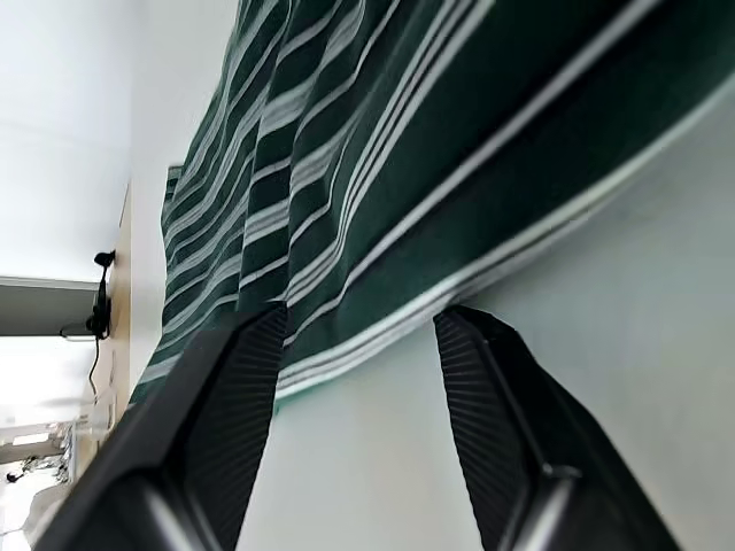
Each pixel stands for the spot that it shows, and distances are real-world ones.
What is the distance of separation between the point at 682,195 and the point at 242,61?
0.232m

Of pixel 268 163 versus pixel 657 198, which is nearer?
pixel 657 198

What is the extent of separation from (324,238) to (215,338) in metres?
0.066

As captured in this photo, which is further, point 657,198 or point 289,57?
point 289,57

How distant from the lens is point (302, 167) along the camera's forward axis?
0.454ft

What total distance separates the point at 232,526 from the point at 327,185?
107 millimetres

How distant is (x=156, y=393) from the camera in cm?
5.9

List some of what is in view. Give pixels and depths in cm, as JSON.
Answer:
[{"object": "striped hem", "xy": [379, 172], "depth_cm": 10.0}]

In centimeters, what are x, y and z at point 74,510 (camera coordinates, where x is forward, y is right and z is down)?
(4.6, -3.9, 2.9)

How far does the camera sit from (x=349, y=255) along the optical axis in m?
0.110

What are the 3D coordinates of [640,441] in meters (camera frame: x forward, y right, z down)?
(0.068, 0.053, 0.029)

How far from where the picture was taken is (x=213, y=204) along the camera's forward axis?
0.778 ft

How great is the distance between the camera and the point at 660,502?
0.065 meters

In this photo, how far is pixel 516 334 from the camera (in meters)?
0.070

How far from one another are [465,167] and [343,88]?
71 mm

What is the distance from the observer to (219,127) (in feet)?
0.781

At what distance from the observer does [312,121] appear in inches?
5.32

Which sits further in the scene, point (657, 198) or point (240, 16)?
point (240, 16)
